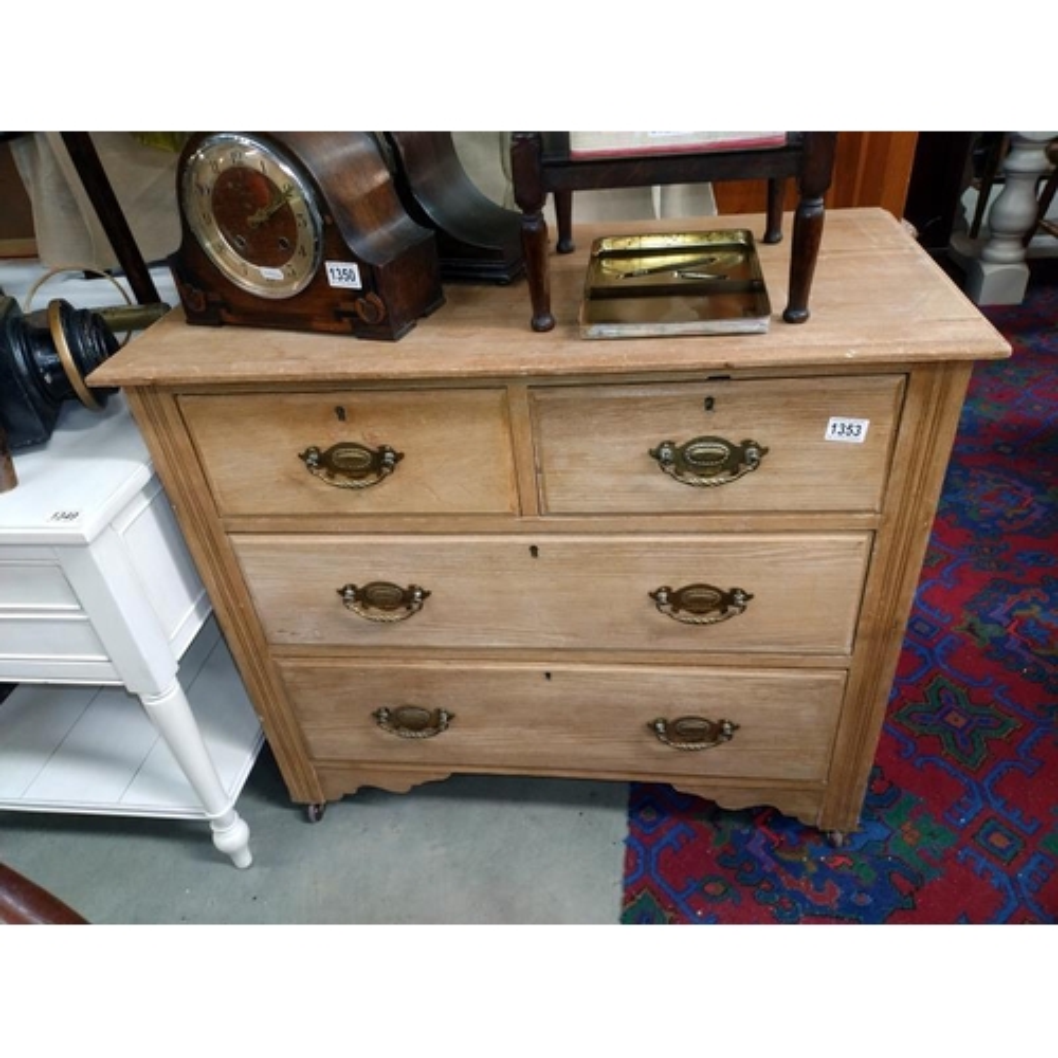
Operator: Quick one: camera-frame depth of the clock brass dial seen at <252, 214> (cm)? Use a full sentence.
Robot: From where the picture was taken, the clock brass dial seen at <252, 214> is about 113 cm away.
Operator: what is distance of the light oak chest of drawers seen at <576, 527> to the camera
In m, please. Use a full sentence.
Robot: The depth of the light oak chest of drawers seen at <576, 527> is 1.21 m.
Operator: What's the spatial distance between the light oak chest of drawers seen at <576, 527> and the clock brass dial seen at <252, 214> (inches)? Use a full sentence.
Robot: The segment joining the light oak chest of drawers seen at <576, 527> and the clock brass dial seen at <252, 214> has a length of 19 in.
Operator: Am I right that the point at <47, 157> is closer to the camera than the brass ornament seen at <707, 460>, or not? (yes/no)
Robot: No.
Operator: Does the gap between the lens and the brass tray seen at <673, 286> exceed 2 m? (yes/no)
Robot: No.
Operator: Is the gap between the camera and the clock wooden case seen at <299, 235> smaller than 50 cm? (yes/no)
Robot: No.
